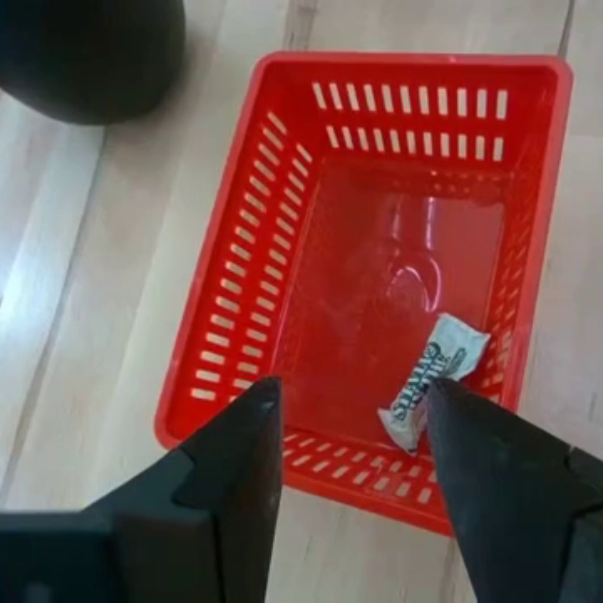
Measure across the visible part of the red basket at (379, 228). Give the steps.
Real span ≈ 15.1 cm
Edges: (313, 493), (434, 56)
Apparent span = sqrt((434 - 313)^2 + (493 - 56)^2) = 453 px
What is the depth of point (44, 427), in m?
0.27
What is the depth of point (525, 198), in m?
0.19
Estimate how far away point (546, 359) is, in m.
0.20
